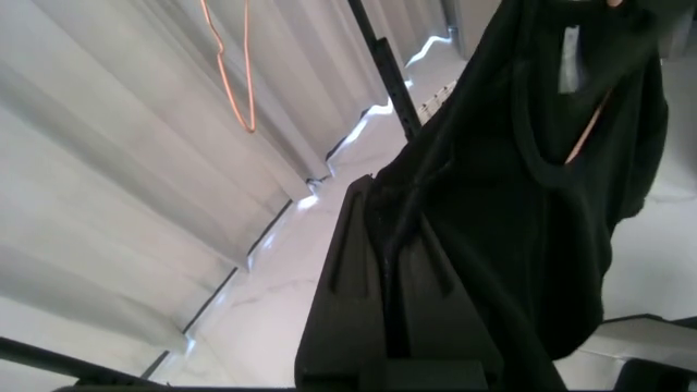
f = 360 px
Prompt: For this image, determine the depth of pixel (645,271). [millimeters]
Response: 903

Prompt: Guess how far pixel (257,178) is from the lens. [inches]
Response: 59.0

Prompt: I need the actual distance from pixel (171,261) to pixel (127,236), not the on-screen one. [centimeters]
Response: 19.5

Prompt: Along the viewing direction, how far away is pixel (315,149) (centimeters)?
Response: 156.9

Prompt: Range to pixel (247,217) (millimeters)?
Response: 1535

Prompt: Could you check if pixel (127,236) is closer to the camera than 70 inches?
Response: yes

